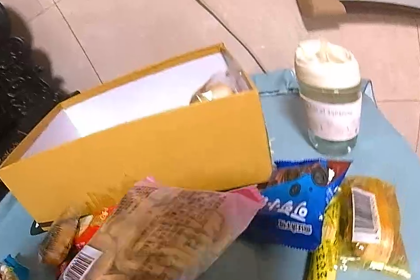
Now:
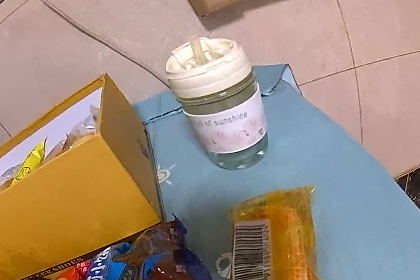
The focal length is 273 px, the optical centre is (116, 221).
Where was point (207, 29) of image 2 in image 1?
[307, 28]
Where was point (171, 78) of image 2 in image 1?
[299, 65]
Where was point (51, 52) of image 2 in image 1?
[161, 10]
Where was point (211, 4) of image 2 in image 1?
[317, 9]
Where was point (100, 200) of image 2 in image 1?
[235, 147]
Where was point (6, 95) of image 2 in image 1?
[105, 39]
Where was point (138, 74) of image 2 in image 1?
[238, 51]
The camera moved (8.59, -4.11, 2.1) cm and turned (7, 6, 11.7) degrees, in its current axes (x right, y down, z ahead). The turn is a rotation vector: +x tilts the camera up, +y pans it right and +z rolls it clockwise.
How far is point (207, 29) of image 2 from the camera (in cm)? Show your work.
Same point in image 1: (307, 28)
Lens distortion: too large to triangulate
Depth by eye ~ 38.4 cm
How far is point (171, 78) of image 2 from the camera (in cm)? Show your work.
Same point in image 1: (299, 65)
Lens distortion: too large to triangulate
Depth by eye ~ 21.4 cm
